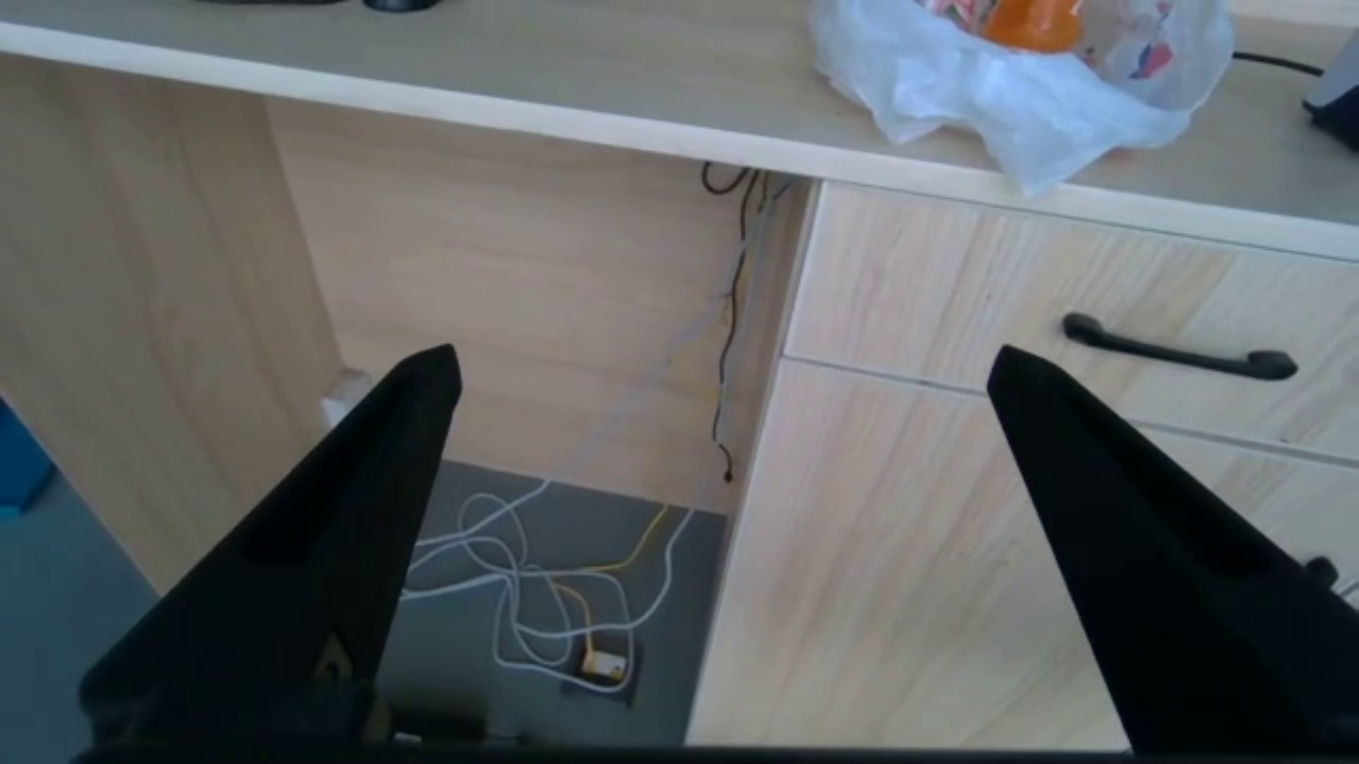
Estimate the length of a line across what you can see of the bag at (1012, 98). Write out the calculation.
Physical size ≈ 20.4 cm
Edge pixels: (850, 98), (1205, 98)
Size in pixels = 1205 - 850 = 355 px
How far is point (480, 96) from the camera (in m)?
0.41
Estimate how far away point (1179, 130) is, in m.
0.39
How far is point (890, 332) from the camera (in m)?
0.47
